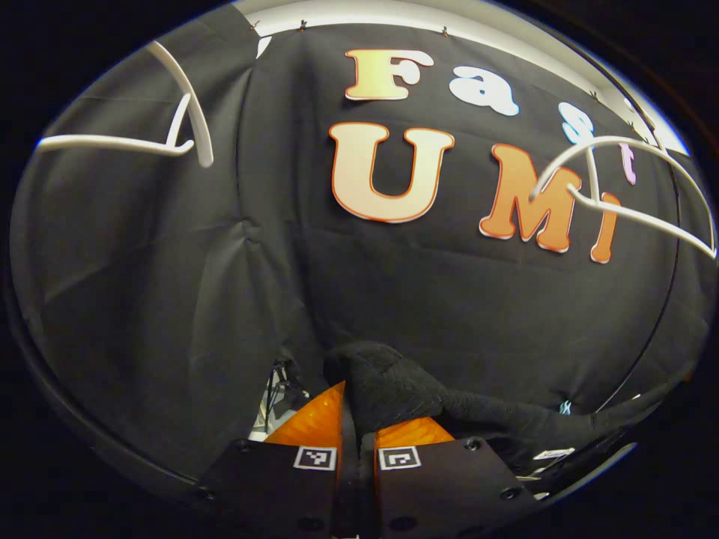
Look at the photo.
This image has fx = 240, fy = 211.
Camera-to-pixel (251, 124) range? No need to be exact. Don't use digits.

five hundred forty-seven millimetres

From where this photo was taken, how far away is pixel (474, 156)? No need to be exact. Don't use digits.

five hundred fifty-three millimetres

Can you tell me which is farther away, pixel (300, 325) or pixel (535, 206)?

pixel (300, 325)

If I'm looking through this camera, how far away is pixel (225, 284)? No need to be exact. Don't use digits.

six hundred thirteen millimetres

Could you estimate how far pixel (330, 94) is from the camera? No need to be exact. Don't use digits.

five hundred fifty millimetres

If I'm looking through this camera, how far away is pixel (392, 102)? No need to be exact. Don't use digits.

five hundred thirty-four millimetres

